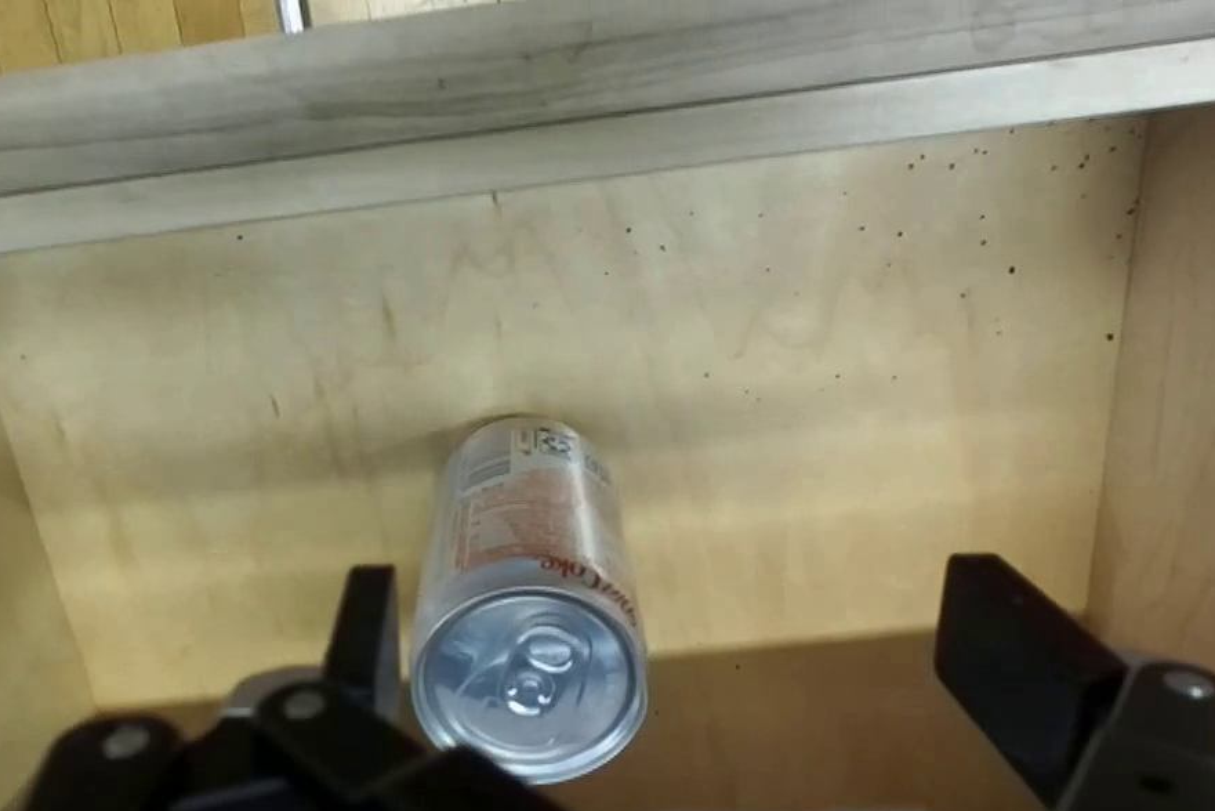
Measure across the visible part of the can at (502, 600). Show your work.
Physical span ≈ 5.0 cm
Opposite edges: (417, 600), (634, 600)
Span in pixels = 634 - 417 = 217 px
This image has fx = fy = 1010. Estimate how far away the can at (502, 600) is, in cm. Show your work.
Depth = focal length × physical span / span in pixels = 1010 × 5.0 / 217 = 23.3 cm
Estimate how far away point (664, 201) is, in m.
0.286
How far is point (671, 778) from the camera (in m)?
0.322
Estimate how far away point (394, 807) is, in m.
0.091
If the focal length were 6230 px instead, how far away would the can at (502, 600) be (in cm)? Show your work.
Depth = focal length × physical span / span in pixels = 6230 × 5.0 / 217 = 143.5 cm
